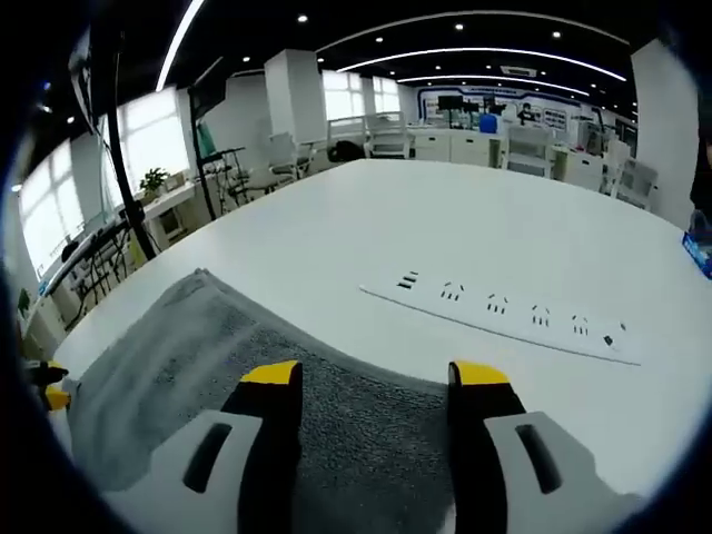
how far the spot at (247, 144) from the spot at (320, 157)
I need it in cm.
Answer: The spot at (247, 144) and the spot at (320, 157) sit about 259.3cm from each other.
Hey, which is nearer the camera, the spot at (259, 210) or the spot at (247, 144)?
Answer: Between the spot at (259, 210) and the spot at (247, 144), the one closer to the camera is the spot at (259, 210).
Give me the range from the camera to the spot at (277, 166). I need it in cm.
Answer: In this image, the depth of the spot at (277, 166) is roughly 282.8cm.
Give me the range from the camera to the spot at (320, 157). I need it in cm.
Answer: From where the picture was taken, the spot at (320, 157) is about 246.4cm away.
Is the spot at (418, 200) in excess of 18cm from the lens? (yes/no)
Answer: Yes
Give me the range from the camera to the spot at (399, 285). I need it in cm.
Answer: The distance between the lens and the spot at (399, 285) is 21.0cm.
How far back from the lens is the spot at (224, 354) (cm)?
Answer: From the viewpoint of this photo, the spot at (224, 354) is 15.6cm away.
The spot at (399, 285) and the spot at (418, 200): distance (cm)?
Answer: Taking depth into account, the spot at (399, 285) and the spot at (418, 200) are 22.5cm apart.
